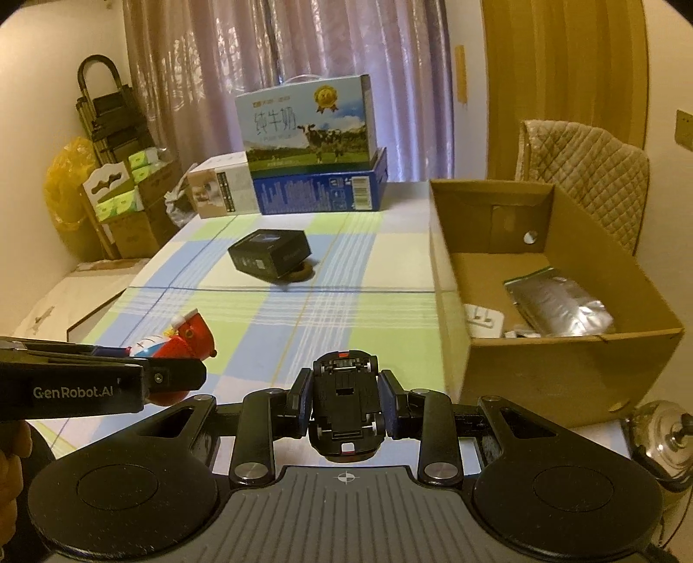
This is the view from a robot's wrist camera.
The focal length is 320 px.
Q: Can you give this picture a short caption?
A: Robot gripper at a plaid-covered table
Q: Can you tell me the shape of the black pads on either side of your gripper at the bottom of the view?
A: They are round, like flat discs.
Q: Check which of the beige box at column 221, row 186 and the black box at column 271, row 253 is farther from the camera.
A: Of the beige box at column 221, row 186 and the black box at column 271, row 253, the more distant from the viewpoint is the beige box.
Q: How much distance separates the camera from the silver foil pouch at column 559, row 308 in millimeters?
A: The silver foil pouch at column 559, row 308 appears at a camera distance of 307 mm.
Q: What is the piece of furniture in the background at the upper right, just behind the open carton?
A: It is a chair with a cream-coloured quilted back.
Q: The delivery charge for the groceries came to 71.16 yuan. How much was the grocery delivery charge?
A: The delivery charge was 71.16 yuan.
